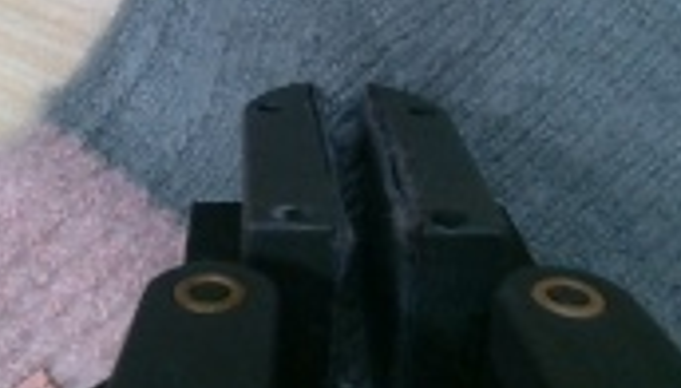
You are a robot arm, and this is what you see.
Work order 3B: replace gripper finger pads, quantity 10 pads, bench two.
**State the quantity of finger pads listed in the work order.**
The work order lists 10 pads.

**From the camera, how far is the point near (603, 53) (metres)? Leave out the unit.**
0.106

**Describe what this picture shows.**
A black two-fingered gripper is positioned over blue-grey ribbed fabric with a pink textured section at the left, and a pale, wood-like surface shows in the top left corner.

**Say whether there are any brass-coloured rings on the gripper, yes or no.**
Yes, there is a brass-coloured ring on each side of the gripper.

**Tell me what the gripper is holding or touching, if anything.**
Nothing is clearly held between the jaws, though blue-grey fabric lies beneath them.

